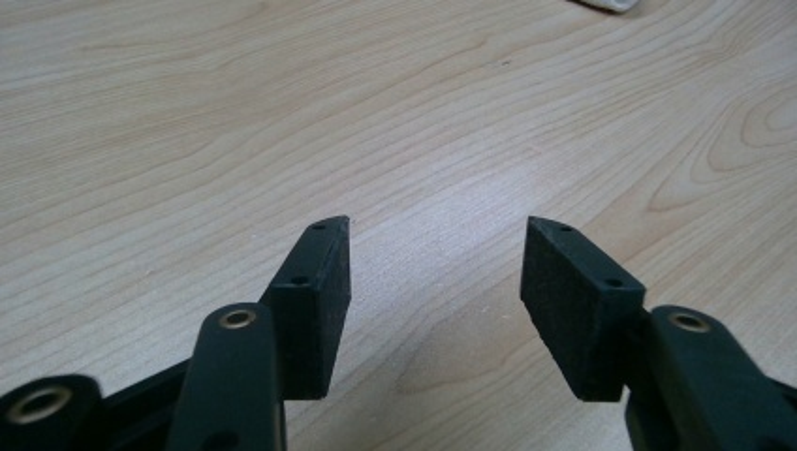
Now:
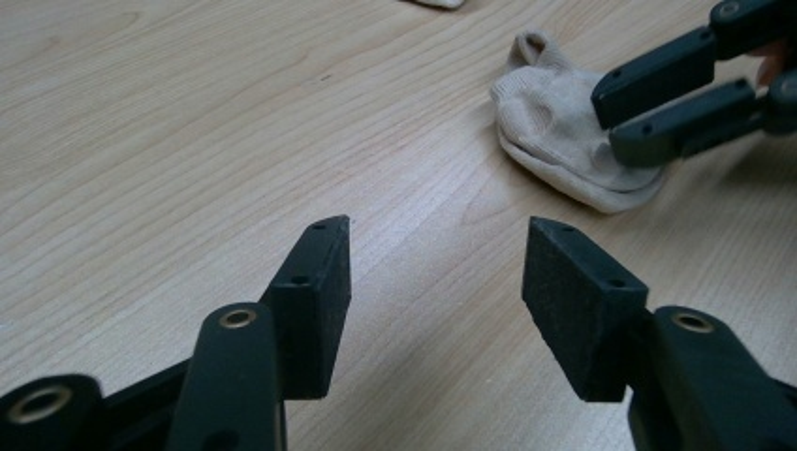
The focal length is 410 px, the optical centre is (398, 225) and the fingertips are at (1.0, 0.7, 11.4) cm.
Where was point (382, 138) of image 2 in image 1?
[566, 122]
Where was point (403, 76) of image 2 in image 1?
[578, 69]
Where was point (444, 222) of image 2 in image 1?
[630, 207]
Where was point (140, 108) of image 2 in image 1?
[343, 69]
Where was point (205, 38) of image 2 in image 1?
[393, 15]
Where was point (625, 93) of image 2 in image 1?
out of view
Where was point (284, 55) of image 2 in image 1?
[465, 38]
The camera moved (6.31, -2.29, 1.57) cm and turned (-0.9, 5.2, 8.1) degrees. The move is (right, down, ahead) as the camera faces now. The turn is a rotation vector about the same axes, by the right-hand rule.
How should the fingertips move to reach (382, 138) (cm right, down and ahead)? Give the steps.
In image 1: (566, 122)
Lens distortion: small
Corrected for the turn = (566, 122) rotated by (0.9, -5.2, -8.1) degrees = (509, 99)
Parallax in x = 509 - 382 = 127 px
Pixels from centre = 509 - 398 = 111 px
Depth = (focal length · move right - pixels from centre · move ahead) / parallax = (410 · 6.31 - 111 · 1.57) / 127 = (2587.1 - 174.27) / 127 = 2412.83 / 127 = 19.0 cm
Right of the camera = (x - centre x) · depth / focal length = (382 - 398) · 19.0 / 410 = -0.7 cm
Down from the camera = (y - centre y) · depth / focal length = (138 - 225) · 19.0 / 410 = -4.0 cm
Offset = (right, down, depth) - fingertips = (-0.7, -4.0, 19.0) - (1.0, 0.7, 11.4) = (-1.7, -4.7, 7.6) cm
Between the fingers? no
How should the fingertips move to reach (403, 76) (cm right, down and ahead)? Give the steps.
In image 1: (578, 69)
Lens distortion: small
Corrected for the turn = (578, 69) rotated by (0.9, -5.2, -8.1) degrees = (513, 46)
Parallax in x = 513 - 403 = 110 px
Pixels from centre = 513 - 398 = 115 px
Depth = (focal length · move right - pixels from centre · move ahead) / parallax = (410 · 6.31 - 115 · 1.57) / 110 = (2587.1 - 180.55) / 110 = 2406.55 / 110 = 21.9 cm
Right of the camera ≈ 0.2 cm
Down from the camera ≈ -8.1 cm
Offset = (right, down, depth) - fingertips = (0.2, -8.1, 21.9) - (1.0, 0.7, 11.4) = (-0.8, -8.8, 10.5) cm
Between the fingers? no
